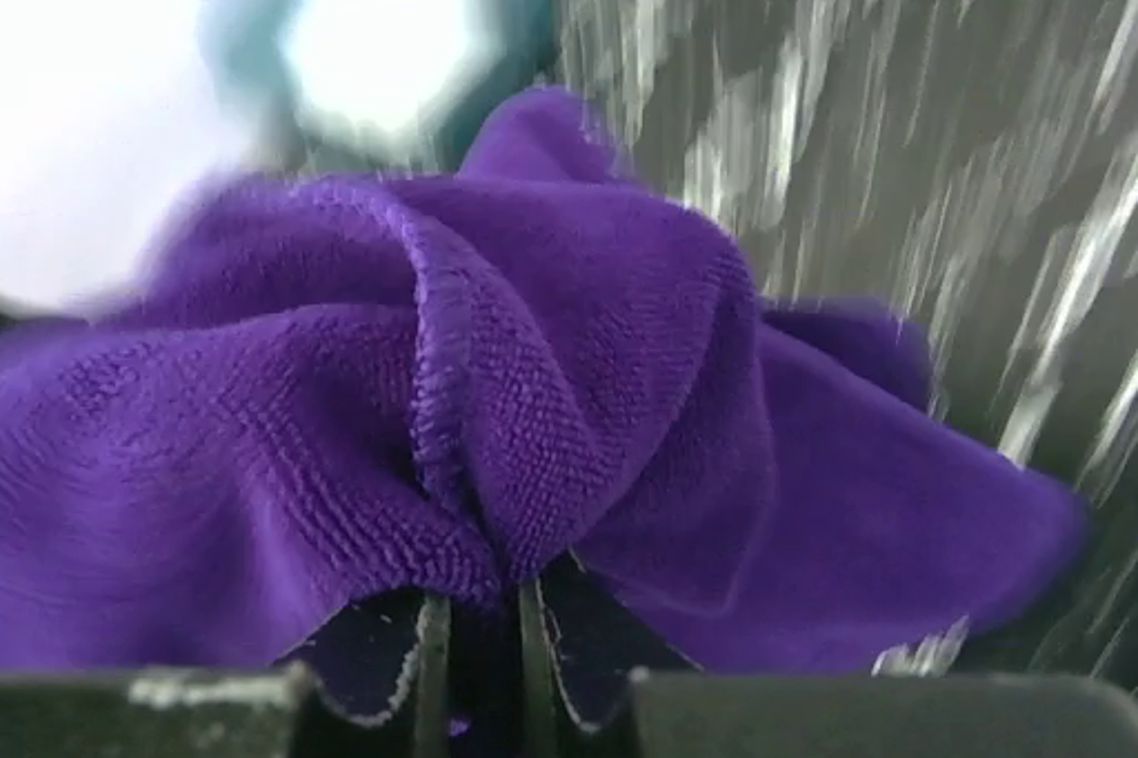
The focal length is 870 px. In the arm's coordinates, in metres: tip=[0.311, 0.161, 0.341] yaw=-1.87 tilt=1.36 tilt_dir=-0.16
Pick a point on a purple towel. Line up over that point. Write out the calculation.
Purple towel: at (436, 383)
Spot straight below the gripper: (487, 516)
Gap right in the picture ≈ 0.019 m, ignoring height (the point only appears left of the landing spot because of the viewpoint)
Gap up in the picture ≈ 0.004 m
Picture right, in the arm's axes = (cos(yaw), sin(yaw)) = (cos(-1.87), sin(-1.87)) = (-0.295, -0.956)
Picture up, in the arm's axes = (-sin(yaw), cos(yaw)) = (0.956, -0.295)
Move = gap right × picture right + gap up × picture up = 0.019 × (-0.295, -0.956) + 0.004 × (0.956, -0.295) = (-0.002, -0.019) m
New position = tip + move = (0.311, 0.161) + (-0.002, -0.019) = (0.309, 0.142) m
Distance to move = √((-0.002)² + (-0.019)²) = 0.019 m
Lined up before the move (within 0.02 m)? 0.019 < 0.02, so yes
